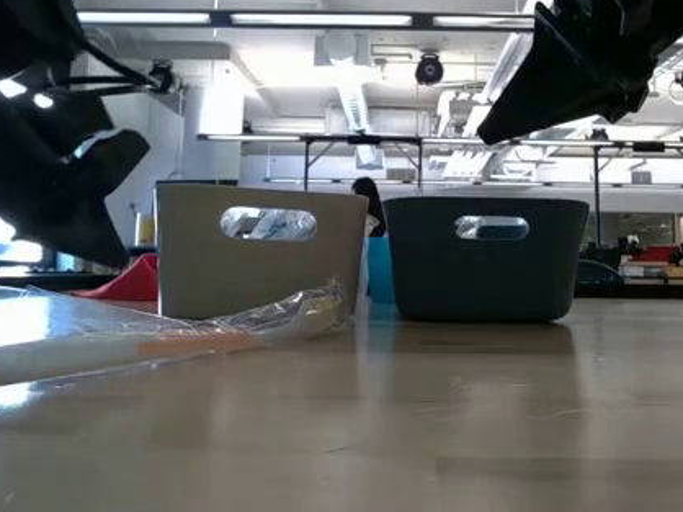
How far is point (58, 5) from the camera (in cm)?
32.5
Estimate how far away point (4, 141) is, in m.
0.35
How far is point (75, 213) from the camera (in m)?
0.37
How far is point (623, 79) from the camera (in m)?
0.35
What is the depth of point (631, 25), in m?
0.23
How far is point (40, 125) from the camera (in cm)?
37.9
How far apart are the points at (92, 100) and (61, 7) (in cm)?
10.0
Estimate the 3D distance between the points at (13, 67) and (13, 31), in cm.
3.4
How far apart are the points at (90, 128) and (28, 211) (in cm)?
7.5
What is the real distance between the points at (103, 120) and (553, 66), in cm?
34.0
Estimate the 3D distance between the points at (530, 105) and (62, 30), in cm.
28.2
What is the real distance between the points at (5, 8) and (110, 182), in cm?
10.7
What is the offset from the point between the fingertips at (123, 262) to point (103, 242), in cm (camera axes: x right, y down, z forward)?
-0.2, -1.7, -2.6
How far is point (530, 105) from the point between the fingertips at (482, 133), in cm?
3.4
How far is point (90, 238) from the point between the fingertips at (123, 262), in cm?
4.5
